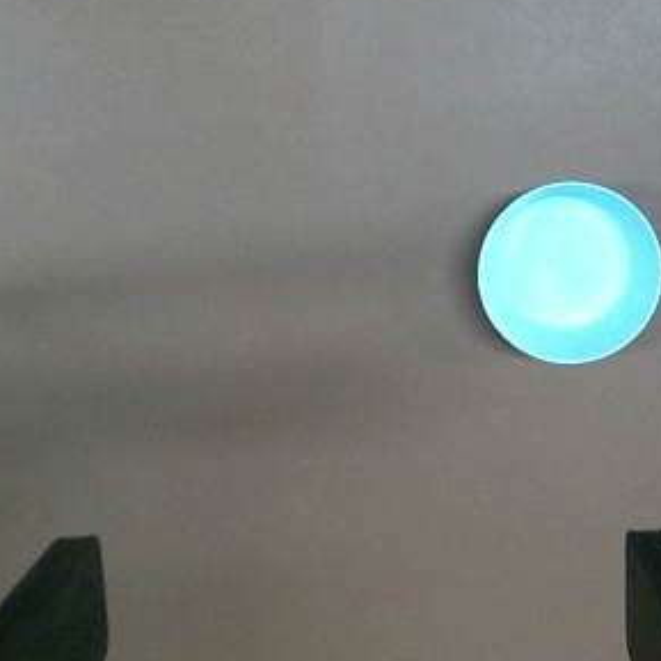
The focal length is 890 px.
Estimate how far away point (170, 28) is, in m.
0.604
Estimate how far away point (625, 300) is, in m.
0.597
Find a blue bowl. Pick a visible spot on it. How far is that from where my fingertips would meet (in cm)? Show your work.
Where the fingertips would meet: at (366, 547), depth ~ 16.4 cm
Blue bowl: at (570, 273), depth ~ 61.1 cm
Ahead = object depth - fingertip depth = 61.1 - 16.4 = 44.7 cm
Right of the fingertips ~ 11.2 cm
Down from the fingertips ~ -2.7 cm
Total distance = sqrt(ahead**2 + right**2 + down**2) = sqrt(44.7**2 + 11.2**2 + (-2.7)**2) = 46.2 cm
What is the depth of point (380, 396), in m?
0.629
